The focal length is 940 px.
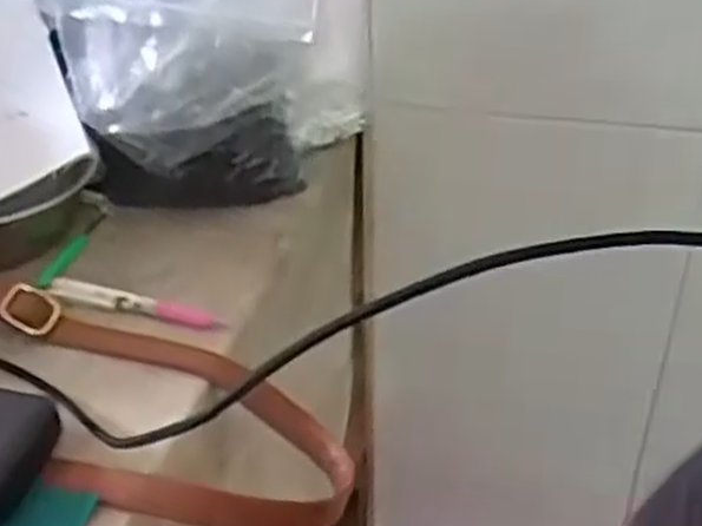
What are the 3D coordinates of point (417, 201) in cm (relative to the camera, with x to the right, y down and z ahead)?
(5.6, -5.3, 83.1)

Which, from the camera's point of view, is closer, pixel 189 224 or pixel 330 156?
pixel 189 224

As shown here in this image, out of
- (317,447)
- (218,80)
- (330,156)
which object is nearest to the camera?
(317,447)

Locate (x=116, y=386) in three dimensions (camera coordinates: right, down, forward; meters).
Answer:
(-0.135, 0.070, 0.527)

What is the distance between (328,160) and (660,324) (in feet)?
0.973

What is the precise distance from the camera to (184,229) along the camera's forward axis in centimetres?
64.7

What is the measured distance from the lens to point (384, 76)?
2.395ft

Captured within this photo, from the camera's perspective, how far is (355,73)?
745 mm

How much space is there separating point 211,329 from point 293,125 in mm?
232

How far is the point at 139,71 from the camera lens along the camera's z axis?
0.629 m

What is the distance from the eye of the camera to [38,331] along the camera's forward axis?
0.556 metres

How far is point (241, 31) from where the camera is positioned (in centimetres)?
61.2

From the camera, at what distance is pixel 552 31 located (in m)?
0.664

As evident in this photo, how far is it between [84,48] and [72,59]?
0.014m

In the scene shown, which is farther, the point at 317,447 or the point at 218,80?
the point at 218,80

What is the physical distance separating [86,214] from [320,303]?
0.651 ft

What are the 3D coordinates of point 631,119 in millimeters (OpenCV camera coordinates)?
(203, -104, 716)

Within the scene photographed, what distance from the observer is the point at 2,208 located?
1.969 feet

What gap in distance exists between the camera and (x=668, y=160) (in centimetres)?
72.1

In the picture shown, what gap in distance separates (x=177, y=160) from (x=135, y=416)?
213 mm

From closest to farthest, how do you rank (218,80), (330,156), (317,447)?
1. (317,447)
2. (218,80)
3. (330,156)

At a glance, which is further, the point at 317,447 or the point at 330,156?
the point at 330,156

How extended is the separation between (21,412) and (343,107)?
0.373 meters
